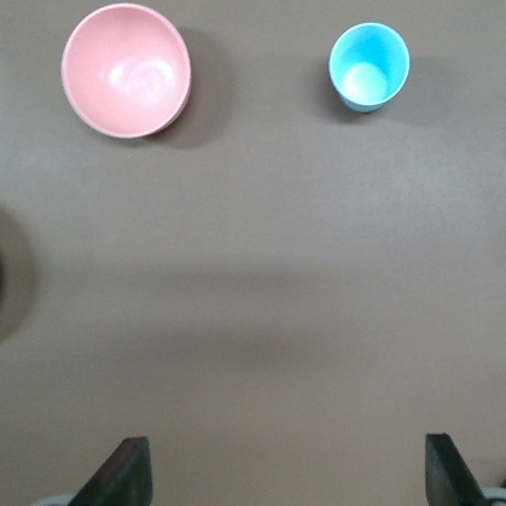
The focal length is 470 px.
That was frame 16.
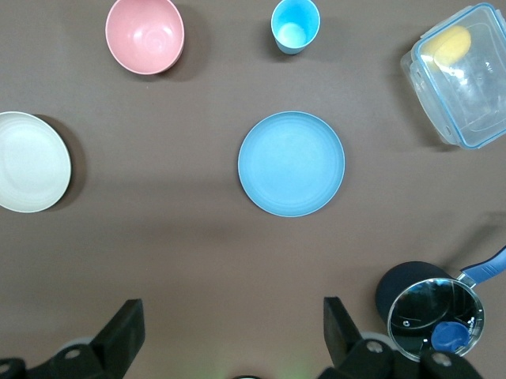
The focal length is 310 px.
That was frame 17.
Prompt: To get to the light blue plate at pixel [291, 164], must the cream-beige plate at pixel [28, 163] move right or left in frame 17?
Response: right

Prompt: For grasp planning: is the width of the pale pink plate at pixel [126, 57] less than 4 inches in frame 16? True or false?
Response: false

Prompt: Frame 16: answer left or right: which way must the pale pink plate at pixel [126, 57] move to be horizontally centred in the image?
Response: right

